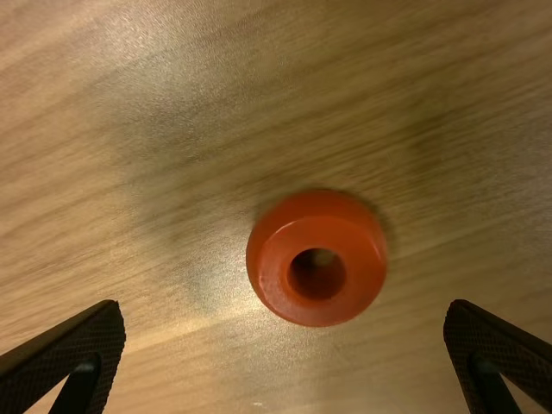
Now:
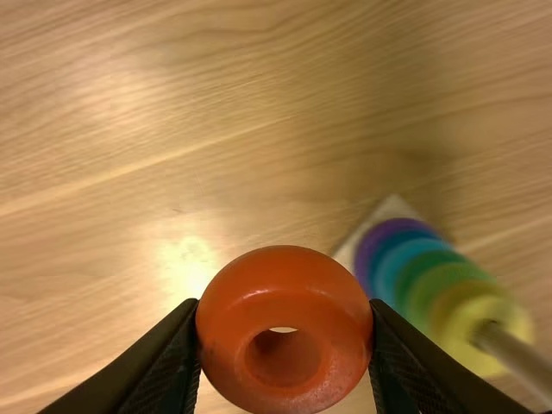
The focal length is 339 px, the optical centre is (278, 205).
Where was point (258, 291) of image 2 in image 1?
moved
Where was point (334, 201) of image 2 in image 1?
out of view
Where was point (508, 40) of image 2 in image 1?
out of view
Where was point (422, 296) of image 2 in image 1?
out of view
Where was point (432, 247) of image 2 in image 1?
out of view
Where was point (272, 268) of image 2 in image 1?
moved
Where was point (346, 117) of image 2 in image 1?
out of view
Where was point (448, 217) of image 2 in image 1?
out of view
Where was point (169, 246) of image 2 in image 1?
out of view
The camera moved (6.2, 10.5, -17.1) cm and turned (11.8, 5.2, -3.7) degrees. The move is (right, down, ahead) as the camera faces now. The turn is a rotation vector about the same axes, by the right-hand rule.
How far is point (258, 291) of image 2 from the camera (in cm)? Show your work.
Match in image 1: it moved, so can't triangulate
Depth ≈ 7.7 cm
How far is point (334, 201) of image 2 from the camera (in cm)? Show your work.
Match in image 1: out of view, so can't triangulate
Depth ≈ 29.5 cm
